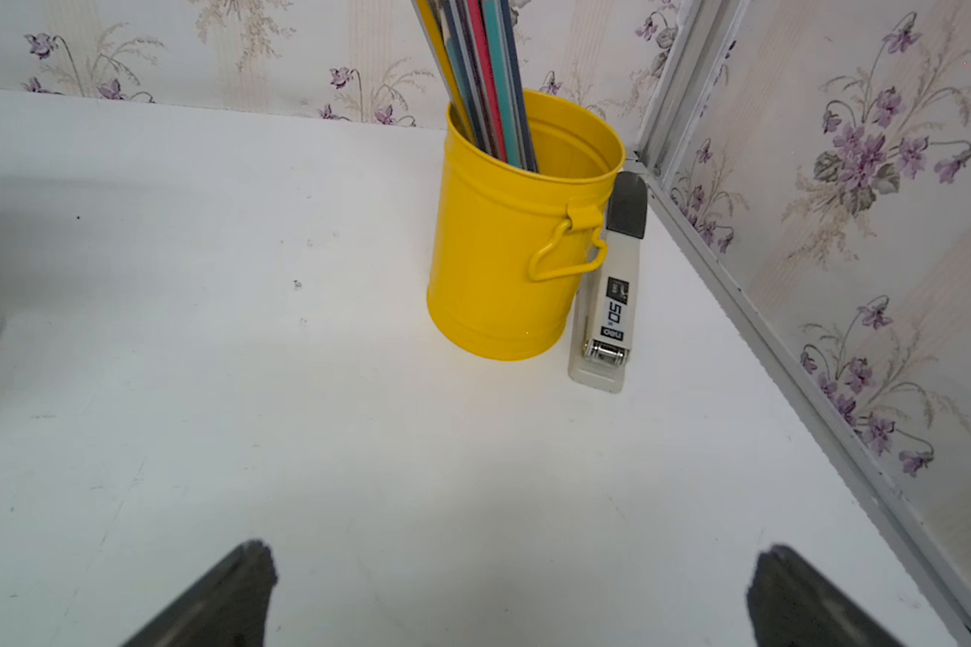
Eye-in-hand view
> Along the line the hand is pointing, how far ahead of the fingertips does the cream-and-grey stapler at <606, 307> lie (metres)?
0.196
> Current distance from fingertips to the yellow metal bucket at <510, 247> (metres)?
0.168
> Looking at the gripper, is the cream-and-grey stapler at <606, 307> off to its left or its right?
right
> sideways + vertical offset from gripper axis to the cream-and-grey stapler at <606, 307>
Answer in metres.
right: 0.060 and down: 0.053
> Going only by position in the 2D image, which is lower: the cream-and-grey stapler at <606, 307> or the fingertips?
the fingertips
